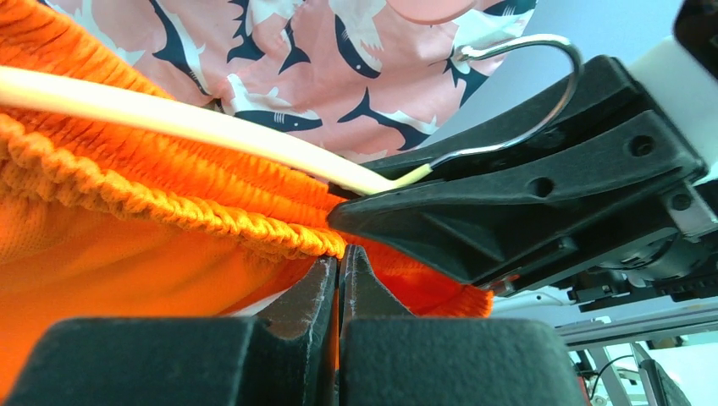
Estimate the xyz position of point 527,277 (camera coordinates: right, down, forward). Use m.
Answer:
(0.077, 0.032, 0.170)

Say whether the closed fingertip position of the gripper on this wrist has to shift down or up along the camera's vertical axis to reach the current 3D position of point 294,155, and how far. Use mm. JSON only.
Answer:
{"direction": "up", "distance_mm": 36}

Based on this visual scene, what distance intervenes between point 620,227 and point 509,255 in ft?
0.141

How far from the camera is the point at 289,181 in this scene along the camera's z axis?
0.489 ft

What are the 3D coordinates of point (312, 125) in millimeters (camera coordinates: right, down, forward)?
(-55, -91, 408)

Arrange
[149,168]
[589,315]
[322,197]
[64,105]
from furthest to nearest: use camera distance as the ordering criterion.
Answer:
[589,315] > [322,197] > [149,168] > [64,105]

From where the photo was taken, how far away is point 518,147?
0.489 ft

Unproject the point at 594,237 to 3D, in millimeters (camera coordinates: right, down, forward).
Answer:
(96, 12, 150)

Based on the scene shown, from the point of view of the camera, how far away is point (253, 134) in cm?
11.4

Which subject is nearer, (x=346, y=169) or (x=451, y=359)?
(x=451, y=359)

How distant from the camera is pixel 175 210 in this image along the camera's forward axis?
12.2 cm

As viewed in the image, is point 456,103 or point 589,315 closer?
point 456,103

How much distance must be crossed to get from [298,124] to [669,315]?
710 mm

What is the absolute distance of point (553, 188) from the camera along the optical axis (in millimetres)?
133

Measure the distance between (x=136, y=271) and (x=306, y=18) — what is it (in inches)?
12.11

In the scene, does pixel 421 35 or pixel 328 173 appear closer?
pixel 328 173

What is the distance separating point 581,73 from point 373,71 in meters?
0.250

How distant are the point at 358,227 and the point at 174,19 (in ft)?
1.223

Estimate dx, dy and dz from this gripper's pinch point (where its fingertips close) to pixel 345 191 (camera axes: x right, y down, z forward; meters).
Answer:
(0.000, -0.025, 0.002)

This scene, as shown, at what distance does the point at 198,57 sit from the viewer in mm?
387

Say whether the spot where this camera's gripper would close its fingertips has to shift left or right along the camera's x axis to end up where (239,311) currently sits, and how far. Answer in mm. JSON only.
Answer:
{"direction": "left", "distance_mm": 55}

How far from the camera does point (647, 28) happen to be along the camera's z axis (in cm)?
54.9

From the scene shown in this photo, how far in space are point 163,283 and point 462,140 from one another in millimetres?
146

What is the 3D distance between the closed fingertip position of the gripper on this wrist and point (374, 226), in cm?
1.7

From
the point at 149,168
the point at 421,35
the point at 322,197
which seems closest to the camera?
the point at 149,168

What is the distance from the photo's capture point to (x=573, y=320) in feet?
2.433

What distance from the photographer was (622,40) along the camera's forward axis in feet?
1.881
